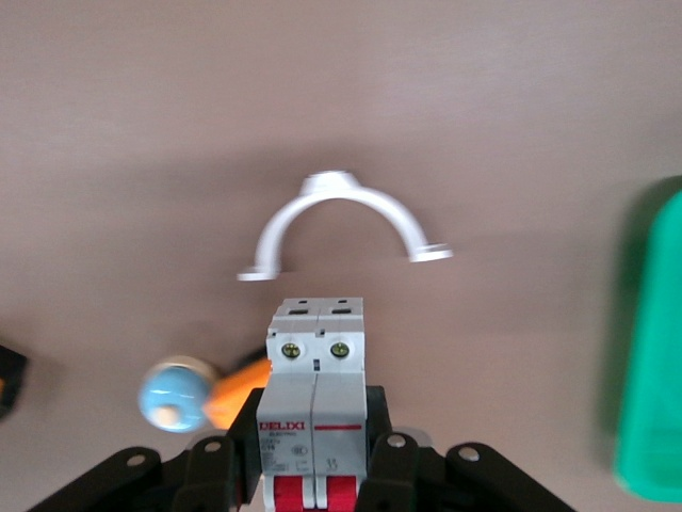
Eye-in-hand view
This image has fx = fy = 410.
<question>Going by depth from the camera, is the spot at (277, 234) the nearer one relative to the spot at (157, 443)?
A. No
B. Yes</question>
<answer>B</answer>
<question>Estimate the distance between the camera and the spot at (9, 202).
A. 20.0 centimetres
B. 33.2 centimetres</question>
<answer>B</answer>
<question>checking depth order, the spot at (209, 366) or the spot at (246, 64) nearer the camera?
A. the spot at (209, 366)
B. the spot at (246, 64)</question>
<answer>B</answer>
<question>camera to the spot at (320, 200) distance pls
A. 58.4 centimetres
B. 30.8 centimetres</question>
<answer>B</answer>
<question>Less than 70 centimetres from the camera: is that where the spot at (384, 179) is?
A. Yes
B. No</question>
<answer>A</answer>
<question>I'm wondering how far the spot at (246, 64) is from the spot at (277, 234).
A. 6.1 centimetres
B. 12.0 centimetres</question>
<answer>B</answer>
